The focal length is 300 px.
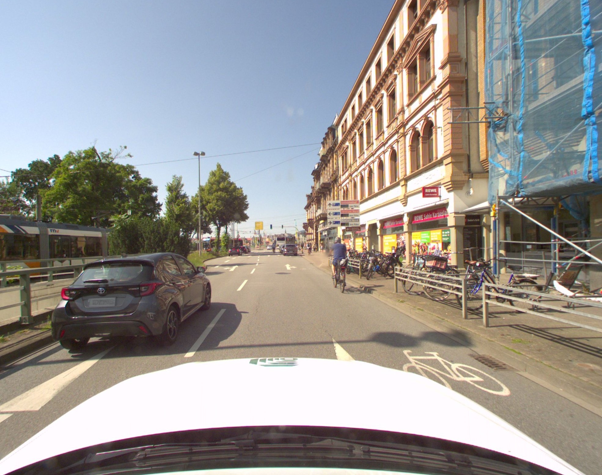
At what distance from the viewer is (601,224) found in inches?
322

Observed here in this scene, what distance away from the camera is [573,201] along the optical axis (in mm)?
8747

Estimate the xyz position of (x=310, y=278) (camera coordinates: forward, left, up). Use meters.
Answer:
(13.14, -0.32, -1.79)

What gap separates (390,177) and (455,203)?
7432mm

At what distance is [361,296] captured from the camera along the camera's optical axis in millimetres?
8699

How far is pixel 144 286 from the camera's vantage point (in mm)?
3822

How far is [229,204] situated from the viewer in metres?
43.4

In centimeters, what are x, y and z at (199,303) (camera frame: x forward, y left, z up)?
(636, 228, -147)

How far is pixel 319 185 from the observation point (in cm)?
4567

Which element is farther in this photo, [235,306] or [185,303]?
[235,306]

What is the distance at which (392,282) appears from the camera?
10846 millimetres

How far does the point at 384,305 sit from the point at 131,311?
5737mm

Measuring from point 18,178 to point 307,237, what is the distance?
60.2 metres

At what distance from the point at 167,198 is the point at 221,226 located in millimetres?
22079

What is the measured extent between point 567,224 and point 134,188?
171ft

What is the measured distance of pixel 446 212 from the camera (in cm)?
1508

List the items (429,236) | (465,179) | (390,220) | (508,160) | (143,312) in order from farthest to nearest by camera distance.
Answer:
(390,220)
(429,236)
(465,179)
(508,160)
(143,312)

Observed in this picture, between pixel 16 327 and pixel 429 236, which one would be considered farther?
pixel 429 236

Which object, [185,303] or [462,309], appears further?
[462,309]

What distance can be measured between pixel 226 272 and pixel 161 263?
11532mm

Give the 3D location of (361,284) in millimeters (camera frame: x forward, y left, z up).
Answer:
(10729, -2066, -1641)

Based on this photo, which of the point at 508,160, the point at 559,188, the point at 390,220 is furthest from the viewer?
the point at 390,220

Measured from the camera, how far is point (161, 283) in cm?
438
